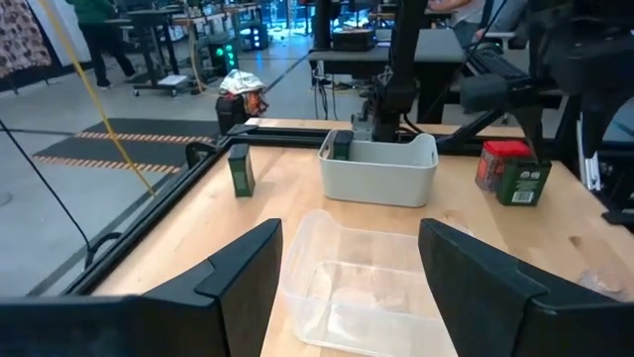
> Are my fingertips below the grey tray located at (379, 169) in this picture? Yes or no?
Yes.
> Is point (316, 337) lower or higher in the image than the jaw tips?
Lower.
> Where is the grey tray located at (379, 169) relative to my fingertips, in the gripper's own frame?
0.083m to the right / 0.099m down / 0.387m forward.
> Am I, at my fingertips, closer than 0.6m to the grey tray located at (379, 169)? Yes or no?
Yes.
